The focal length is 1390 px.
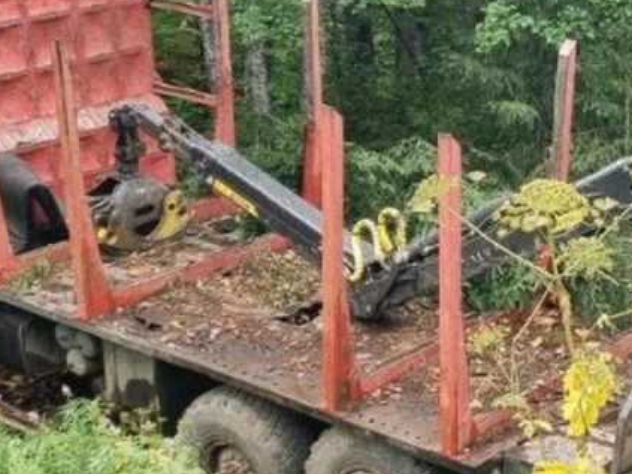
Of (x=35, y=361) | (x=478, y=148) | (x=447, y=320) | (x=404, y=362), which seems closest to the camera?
(x=447, y=320)

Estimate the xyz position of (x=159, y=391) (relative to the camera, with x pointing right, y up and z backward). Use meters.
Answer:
(-0.90, -0.88, -7.96)

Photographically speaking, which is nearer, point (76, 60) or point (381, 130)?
point (76, 60)

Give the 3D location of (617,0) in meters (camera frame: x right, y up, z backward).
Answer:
(2.44, 1.91, -11.22)

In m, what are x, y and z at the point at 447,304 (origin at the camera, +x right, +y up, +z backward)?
(0.58, -0.30, -6.09)

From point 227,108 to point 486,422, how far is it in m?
3.78

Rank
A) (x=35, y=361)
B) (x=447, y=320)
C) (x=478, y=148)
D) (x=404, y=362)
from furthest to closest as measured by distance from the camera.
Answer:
1. (x=478, y=148)
2. (x=35, y=361)
3. (x=404, y=362)
4. (x=447, y=320)

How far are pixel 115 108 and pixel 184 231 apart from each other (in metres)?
0.93

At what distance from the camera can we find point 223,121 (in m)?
9.68

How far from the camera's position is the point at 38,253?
8.78 metres

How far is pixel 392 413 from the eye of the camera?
6855mm

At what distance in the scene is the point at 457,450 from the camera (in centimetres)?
640

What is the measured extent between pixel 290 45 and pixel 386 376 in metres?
5.99

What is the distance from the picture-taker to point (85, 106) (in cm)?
972

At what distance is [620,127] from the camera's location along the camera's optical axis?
38.5ft

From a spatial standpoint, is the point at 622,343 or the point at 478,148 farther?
the point at 478,148

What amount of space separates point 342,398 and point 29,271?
2.68 metres

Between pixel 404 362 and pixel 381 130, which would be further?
pixel 381 130

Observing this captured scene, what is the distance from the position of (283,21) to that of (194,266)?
3930 mm

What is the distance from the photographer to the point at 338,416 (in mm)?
6859

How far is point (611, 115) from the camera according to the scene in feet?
38.1

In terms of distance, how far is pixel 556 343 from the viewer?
7.72 metres

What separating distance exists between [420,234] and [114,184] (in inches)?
82.0
